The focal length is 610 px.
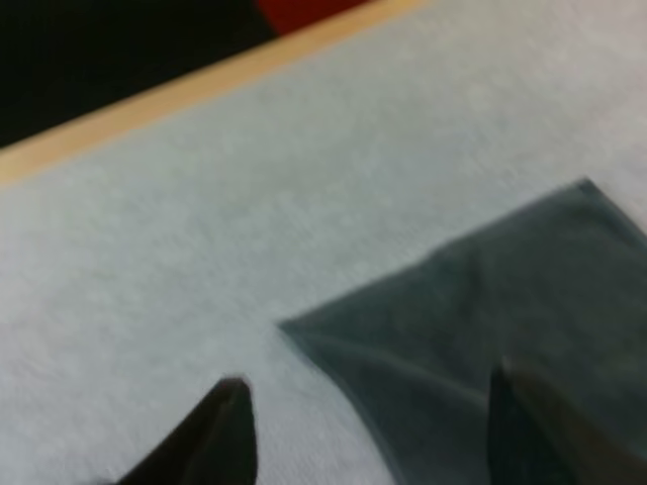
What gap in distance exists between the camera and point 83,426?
0.415 m

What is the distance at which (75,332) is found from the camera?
441mm

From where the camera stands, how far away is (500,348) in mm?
435

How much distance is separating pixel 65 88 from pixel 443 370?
398mm

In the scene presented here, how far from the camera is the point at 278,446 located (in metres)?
0.410

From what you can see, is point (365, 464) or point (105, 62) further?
point (105, 62)

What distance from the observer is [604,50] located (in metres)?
0.538

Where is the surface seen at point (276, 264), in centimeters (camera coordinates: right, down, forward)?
(-4.4, 0.8, 46.2)

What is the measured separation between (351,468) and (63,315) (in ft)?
0.758

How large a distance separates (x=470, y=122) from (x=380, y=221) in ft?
0.391

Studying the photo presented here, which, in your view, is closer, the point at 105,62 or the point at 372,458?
the point at 372,458

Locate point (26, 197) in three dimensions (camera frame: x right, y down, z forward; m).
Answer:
(-0.242, -0.044, 0.487)

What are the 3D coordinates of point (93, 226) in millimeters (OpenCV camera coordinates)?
(-186, -20, 476)

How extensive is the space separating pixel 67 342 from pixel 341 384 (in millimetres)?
196

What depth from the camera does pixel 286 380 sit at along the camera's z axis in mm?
427

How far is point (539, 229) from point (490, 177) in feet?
0.185

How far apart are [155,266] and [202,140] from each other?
115 mm

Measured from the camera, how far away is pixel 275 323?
1.455 feet

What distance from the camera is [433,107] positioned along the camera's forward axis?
518mm

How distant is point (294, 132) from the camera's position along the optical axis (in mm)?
510
